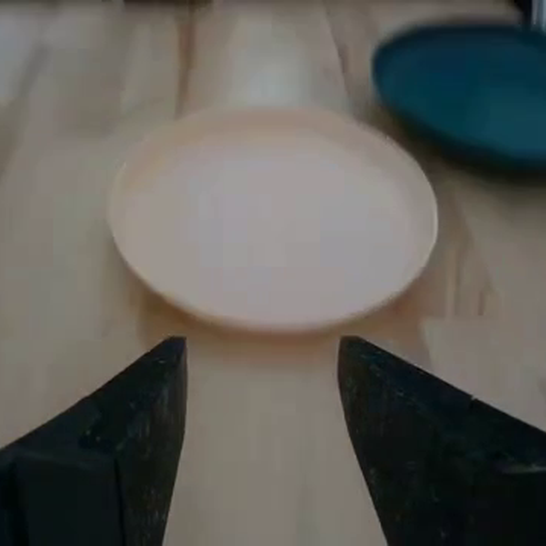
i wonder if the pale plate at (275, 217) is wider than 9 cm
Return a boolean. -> true
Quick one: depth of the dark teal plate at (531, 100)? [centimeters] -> About 37.8 cm.
